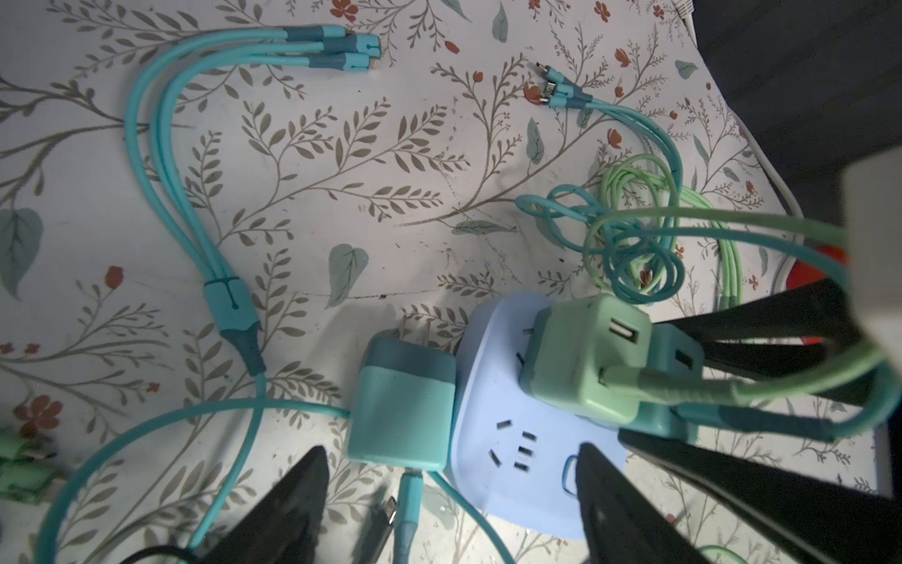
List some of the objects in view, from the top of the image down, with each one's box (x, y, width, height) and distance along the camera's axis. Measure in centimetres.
1. teal audio cable: [35, 26, 346, 538]; 13.1 cm
2. teal splitter cable: [126, 26, 234, 522]; 13.1 cm
3. teal splitter cable: [150, 41, 219, 508]; 13.2 cm
4. light green cable: [597, 154, 145, 155]; 22.3 cm
5. white power socket: [449, 294, 177, 244]; 14.3 cm
6. green plastic connector: [520, 295, 132, 129]; 12.2 cm
7. teal charger block: [620, 324, 84, 120]; 12.2 cm
8. teal charger block: [347, 337, 109, 134]; 12.7 cm
9. teal splitter cable: [393, 469, 30, 95]; 12.1 cm

